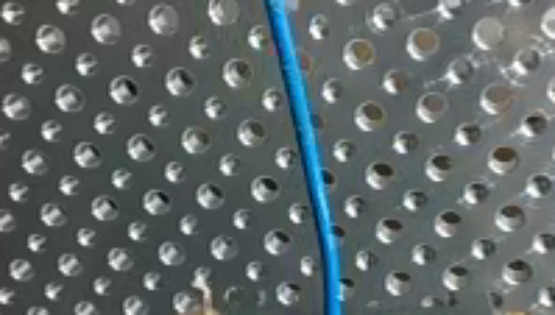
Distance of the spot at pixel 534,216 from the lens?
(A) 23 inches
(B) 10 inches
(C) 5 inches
(B)
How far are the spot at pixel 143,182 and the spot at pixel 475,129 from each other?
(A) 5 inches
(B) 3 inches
(A)
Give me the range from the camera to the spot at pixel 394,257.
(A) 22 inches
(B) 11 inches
(B)
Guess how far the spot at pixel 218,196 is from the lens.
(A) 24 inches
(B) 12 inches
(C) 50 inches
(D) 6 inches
(B)
